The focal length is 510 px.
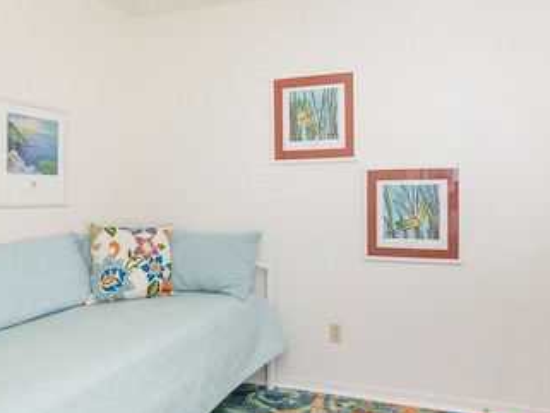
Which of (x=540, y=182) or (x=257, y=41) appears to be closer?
(x=540, y=182)

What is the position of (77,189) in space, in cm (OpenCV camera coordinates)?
(-118, -11, 306)

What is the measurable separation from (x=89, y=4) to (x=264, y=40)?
110 cm

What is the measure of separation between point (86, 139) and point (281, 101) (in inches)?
48.0

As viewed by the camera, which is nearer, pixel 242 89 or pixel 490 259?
pixel 490 259

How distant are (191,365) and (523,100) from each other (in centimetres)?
208

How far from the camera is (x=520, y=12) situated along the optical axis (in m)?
2.56

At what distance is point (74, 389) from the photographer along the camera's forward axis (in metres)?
1.61

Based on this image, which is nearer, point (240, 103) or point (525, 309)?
point (525, 309)

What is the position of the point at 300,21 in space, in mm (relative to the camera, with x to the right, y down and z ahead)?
(157, -1123, 2984)

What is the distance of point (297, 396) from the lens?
2970 mm

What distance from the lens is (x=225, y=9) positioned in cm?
317

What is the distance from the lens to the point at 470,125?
2.68m

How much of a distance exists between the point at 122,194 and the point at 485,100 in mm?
2331

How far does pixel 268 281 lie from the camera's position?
3.08 m

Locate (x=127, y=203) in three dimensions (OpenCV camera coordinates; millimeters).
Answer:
(-997, -33, 3461)

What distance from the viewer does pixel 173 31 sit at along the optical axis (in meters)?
3.32

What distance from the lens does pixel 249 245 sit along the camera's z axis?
9.71 feet

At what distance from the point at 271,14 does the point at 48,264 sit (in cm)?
190

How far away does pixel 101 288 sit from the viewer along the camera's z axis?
2.74 m

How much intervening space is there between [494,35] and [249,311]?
196 cm
